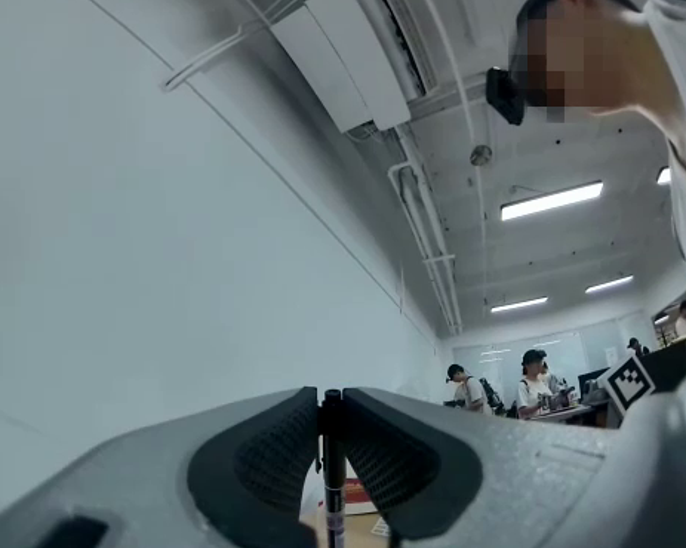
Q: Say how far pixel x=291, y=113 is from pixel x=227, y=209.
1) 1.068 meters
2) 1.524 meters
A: 1
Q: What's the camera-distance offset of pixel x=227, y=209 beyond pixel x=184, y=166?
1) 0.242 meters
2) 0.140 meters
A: 2
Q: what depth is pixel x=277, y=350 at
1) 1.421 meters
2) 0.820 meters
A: 2
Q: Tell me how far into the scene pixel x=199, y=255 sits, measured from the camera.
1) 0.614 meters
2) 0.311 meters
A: 1
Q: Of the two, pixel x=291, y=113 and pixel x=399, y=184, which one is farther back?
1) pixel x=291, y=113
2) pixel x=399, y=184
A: 2
